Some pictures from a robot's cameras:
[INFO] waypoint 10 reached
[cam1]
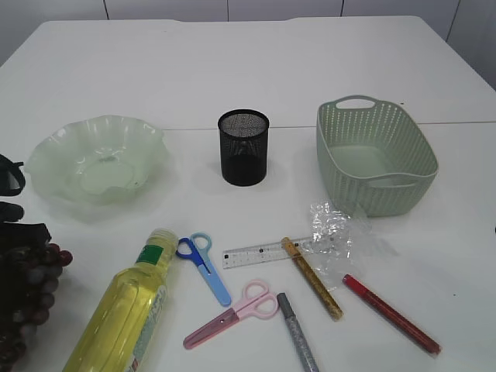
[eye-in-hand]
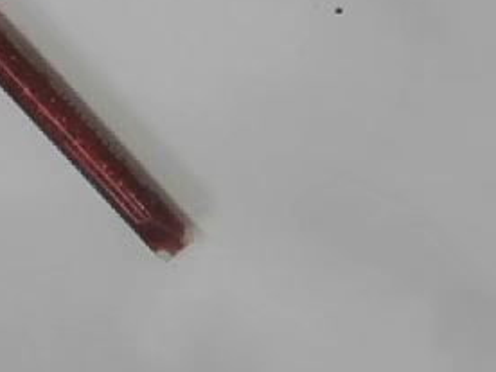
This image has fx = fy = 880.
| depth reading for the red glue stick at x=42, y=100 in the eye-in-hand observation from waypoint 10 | 28.1cm |
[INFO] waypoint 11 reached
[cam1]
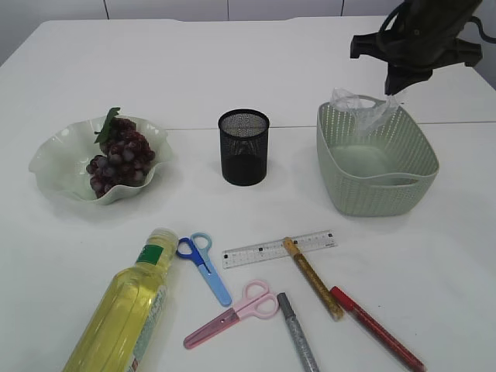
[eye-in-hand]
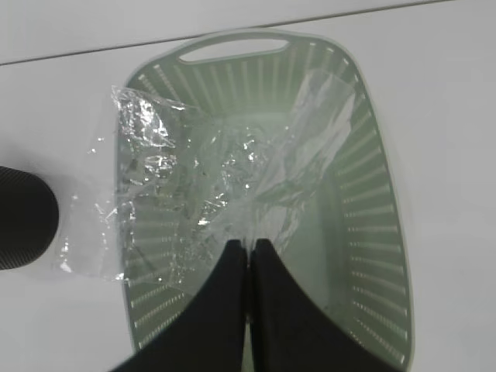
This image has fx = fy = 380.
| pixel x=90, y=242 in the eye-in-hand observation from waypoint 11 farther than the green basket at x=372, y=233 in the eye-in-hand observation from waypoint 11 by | 7.0cm |
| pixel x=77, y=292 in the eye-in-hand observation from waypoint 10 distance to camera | 30.6cm |
